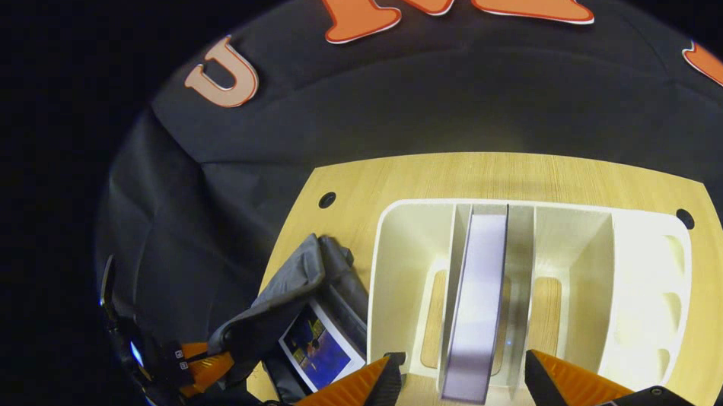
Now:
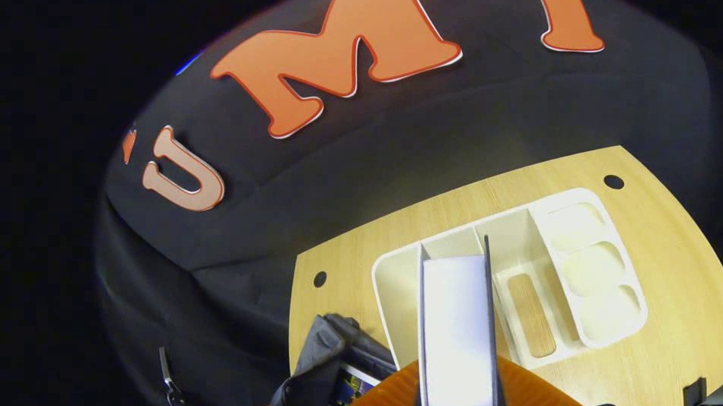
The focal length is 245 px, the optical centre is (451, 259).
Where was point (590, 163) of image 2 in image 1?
[668, 188]
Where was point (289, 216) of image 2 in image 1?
[319, 126]
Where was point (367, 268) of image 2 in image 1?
[382, 205]
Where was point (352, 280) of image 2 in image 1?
[361, 211]
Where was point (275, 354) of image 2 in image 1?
[252, 265]
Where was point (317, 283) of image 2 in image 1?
[323, 203]
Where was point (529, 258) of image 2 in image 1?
[569, 264]
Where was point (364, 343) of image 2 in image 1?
[348, 284]
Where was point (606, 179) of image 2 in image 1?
[679, 212]
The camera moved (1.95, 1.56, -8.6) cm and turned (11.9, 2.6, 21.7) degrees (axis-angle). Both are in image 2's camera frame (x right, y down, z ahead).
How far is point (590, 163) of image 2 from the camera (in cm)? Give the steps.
In image 1: (668, 188)
Lens distortion: too large to triangulate
Depth by eye ≈ 51.7 cm
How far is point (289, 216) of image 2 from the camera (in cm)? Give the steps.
In image 1: (319, 126)
Lens distortion: too large to triangulate
Depth by eye ≈ 54.2 cm
